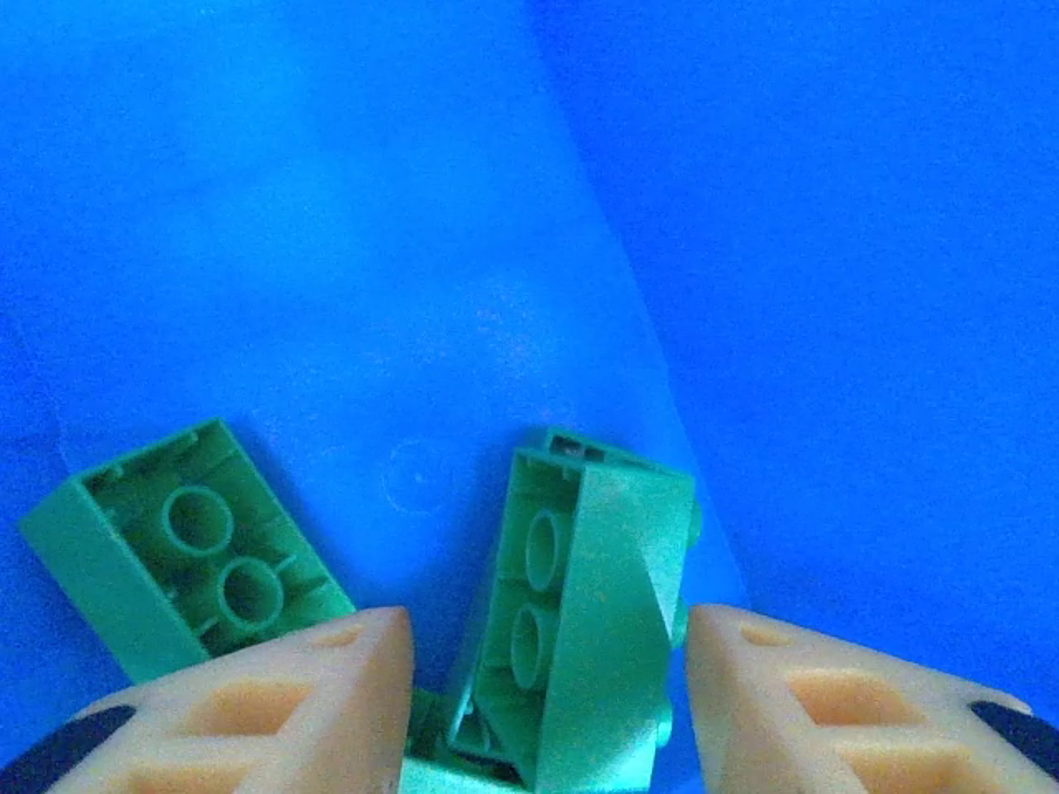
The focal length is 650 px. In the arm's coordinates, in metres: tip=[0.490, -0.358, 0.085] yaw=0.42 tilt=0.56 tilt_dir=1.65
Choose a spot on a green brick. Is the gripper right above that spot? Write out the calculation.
Green brick: pixel (589, 637)
Spot straight below the gripper: (546, 642)
Gap right in the picture ≈ 0.006 m
Gap up in the picture ≈ 0.001 m
Picture right, in the arm's axes = (cos(yaw), sin(yaw)) = (cos(0.42), sin(0.42)) = (0.913, 0.408)
Picture up, in the arm's axes = (-sin(yaw), cos(yaw)) = (-0.408, 0.913)
Move = gap right * picture right + gap up * picture up = 0.006 * (0.913, 0.408) + 0.001 * (-0.408, 0.913) = (0.005, 0.003) m
Target = tip + move = (0.490, -0.358) + (0.005, 0.003) = (0.495, -0.355) m
Length of the move = sqrt(0.005^2 + 0.003^2) = 0.006 m
Lined up (within 0.02 m)? 0.006 < 0.02, so yes
